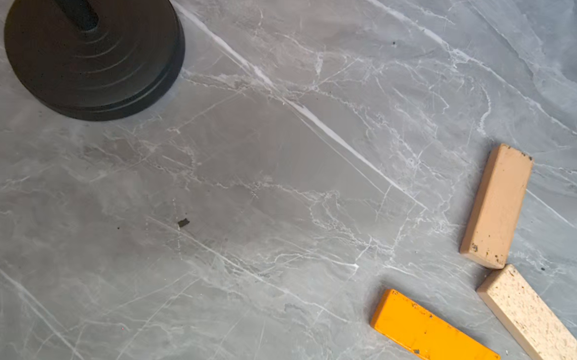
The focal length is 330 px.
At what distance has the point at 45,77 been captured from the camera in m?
0.250

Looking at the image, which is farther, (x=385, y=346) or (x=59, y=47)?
(x=59, y=47)

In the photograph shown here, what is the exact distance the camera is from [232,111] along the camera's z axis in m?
0.262

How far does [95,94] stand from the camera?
0.809ft

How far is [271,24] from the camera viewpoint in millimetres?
286

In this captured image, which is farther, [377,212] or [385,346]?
[377,212]

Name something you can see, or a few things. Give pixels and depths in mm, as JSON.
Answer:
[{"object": "orange block", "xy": [435, 339], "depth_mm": 201}]

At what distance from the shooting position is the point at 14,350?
213 mm

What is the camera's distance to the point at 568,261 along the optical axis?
9.08 inches

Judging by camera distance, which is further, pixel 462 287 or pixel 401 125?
pixel 401 125

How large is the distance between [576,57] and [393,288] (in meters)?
0.272

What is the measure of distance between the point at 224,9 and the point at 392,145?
169mm

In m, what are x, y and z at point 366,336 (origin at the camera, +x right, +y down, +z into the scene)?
(0.054, 0.101, 0.215)

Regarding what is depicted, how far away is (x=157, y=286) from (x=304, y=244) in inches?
3.92

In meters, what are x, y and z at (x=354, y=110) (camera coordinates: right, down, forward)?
(0.054, -0.051, 0.265)

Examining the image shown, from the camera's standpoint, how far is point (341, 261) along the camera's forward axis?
230mm

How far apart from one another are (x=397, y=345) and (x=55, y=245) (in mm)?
233

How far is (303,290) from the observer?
0.734 feet
